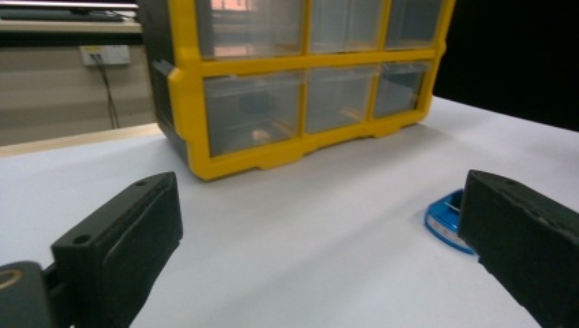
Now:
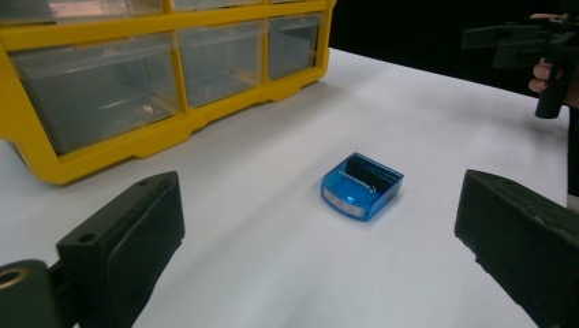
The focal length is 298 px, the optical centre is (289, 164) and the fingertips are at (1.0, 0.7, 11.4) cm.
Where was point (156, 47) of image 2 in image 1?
[290, 81]
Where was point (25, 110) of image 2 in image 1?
[200, 119]
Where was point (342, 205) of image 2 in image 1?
[447, 234]
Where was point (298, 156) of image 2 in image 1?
[400, 186]
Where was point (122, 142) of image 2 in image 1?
[251, 154]
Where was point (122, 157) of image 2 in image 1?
[249, 166]
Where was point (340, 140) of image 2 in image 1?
[443, 177]
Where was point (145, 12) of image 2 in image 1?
[287, 54]
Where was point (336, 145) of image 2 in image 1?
[439, 181]
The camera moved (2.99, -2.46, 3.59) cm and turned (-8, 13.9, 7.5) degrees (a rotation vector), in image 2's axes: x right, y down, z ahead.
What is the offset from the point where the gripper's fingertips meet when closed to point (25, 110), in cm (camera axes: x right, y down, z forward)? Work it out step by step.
Match in image 1: (200, 119)
Lens distortion: small
With the camera's turn undone = (200, 119) rotated by (8, -13.9, -7.5) degrees = (100, 86)
Shift in x = 100 - 25 = 75 px
Pixels from centre = 100 - 289 = -189 px
Depth = (focal length · move right - pixels from centre · move ahead) / shift = (298 · 2.99 - (-189) · 3.59) / 75 = (891.02 - (-678.51)) / 75 = 1569.53 / 75 = 20.9 cm
Right of the camera ≈ -18.8 cm
Down from the camera ≈ -3.9 cm
Offset = (right, down, depth) - fingertips = (-18.8, -3.9, 20.9) - (1.0, 0.7, 11.4) = (-19.8, -4.6, 9.5) cm
Is that point where the fingertips would close? no
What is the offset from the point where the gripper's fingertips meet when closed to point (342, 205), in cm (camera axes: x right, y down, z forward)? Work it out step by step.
Match in image 1: (447, 234)
Lens distortion: small
With the camera's turn undone = (447, 234) rotated by (8, -13.9, -7.5) degrees = (366, 172)
Shift in y = 172 - 205 = -33 px
Pixels from centre = 172 - 164 = 8 px
Depth = (focal length · move down - pixels from centre · move ahead) / shift = (298 · (-2.46) - 8 · 3.59) / (-33) = (-733.08 - 28.72) / (-33) = -761.8 / (-33) = 23.1 cm
Right of the camera = (x - centre x) · depth / focal length = (342 - 289) · 23.1 / 298 = 4.1 cm
Down from the camera = (y - centre y) · depth / focal length = (205 - 164) · 23.1 / 298 = 3.2 cm
Offset = (right, down, depth) - fingertips = (4.1, 3.2, 23.1) - (1.0, 0.7, 11.4) = (3.1, 2.5, 11.7) cm
Is that point where the fingertips would close? no
